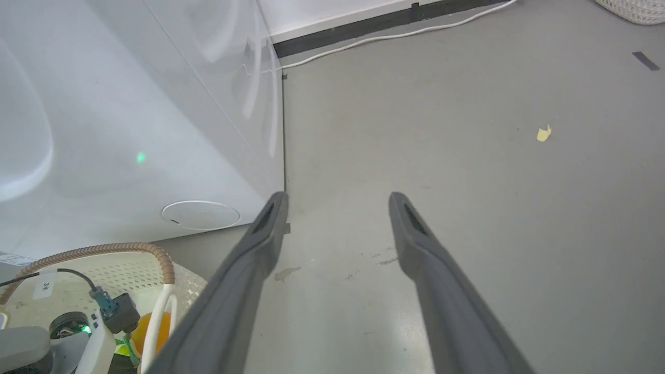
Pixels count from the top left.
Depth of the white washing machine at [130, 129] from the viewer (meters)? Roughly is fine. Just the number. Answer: 0.24
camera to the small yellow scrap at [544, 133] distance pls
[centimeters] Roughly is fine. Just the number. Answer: 47
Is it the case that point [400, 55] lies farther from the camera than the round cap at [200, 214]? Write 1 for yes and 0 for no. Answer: 1
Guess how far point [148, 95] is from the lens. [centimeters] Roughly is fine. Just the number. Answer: 21
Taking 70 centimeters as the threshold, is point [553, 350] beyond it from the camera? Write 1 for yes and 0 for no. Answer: 0
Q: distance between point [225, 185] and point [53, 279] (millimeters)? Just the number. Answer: 320
